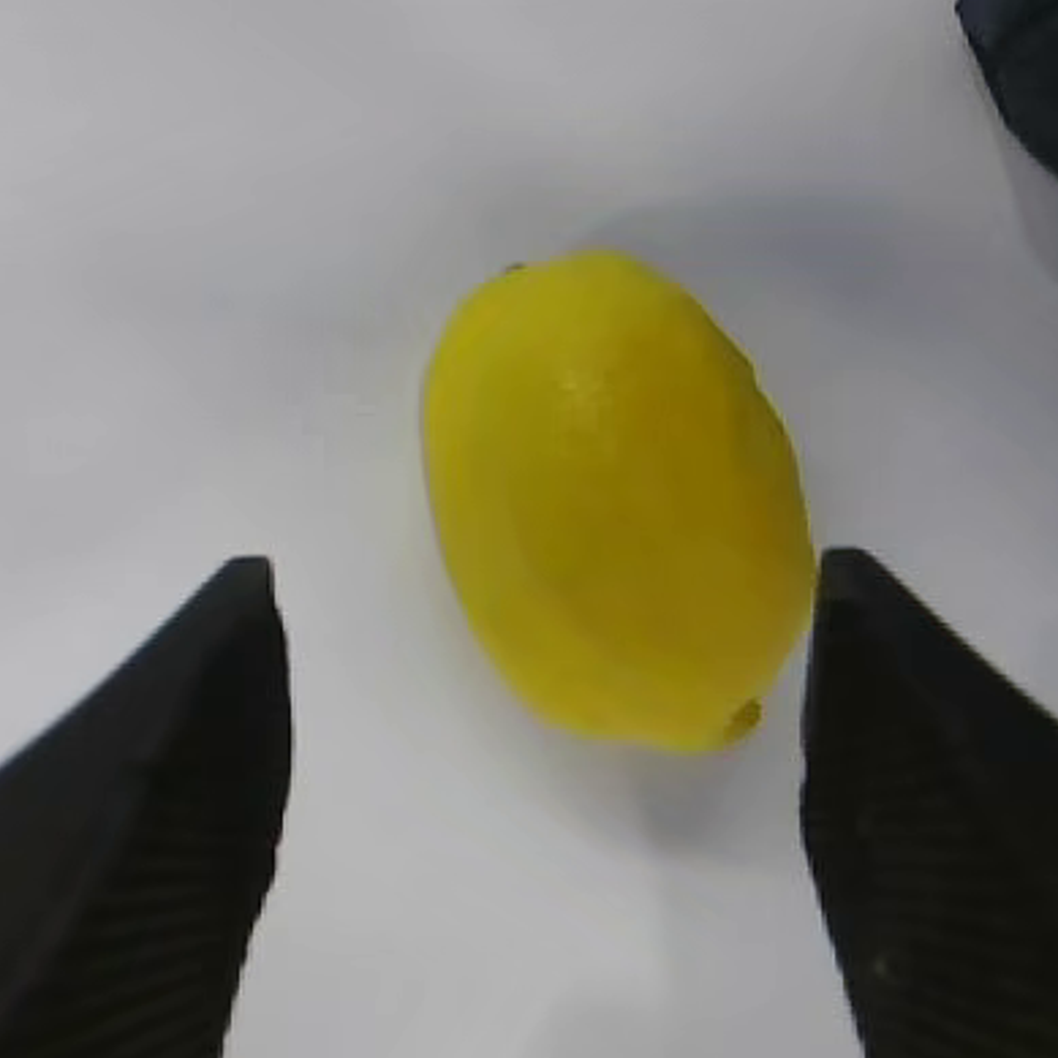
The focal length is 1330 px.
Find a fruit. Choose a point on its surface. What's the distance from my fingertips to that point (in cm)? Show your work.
Where the fingertips would meet: at (543, 643), depth ≈ 12.1 cm
Fruit: at (618, 499), depth ≈ 16.8 cm
Forward = object depth - fingertip depth = 16.8 - 12.1 = 4.7 cm
Right of the fingertips ≈ 0.9 cm
Down from the fingertips ≈ -0.8 cm
Distance = √(forward² + right² + down²) = √(4.7² + 0.9² + (-0.8)²) = 4.9 cm
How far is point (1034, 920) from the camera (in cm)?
7.1
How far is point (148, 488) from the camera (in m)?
0.210
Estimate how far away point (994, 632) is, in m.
0.227
